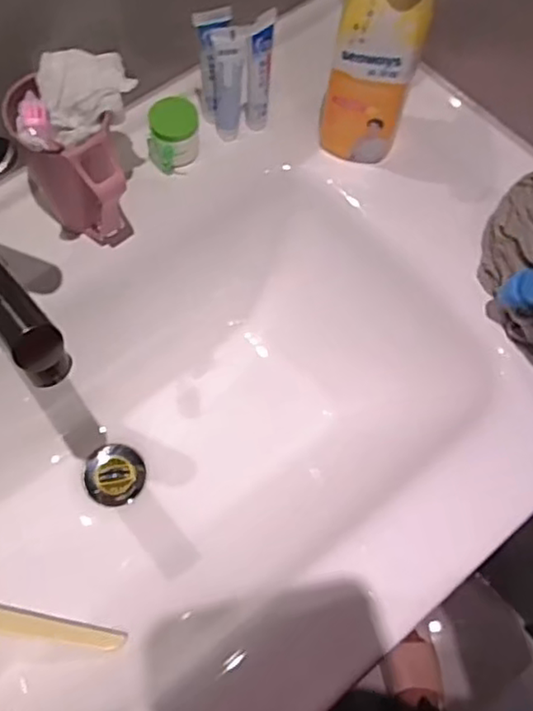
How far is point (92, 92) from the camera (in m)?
0.457
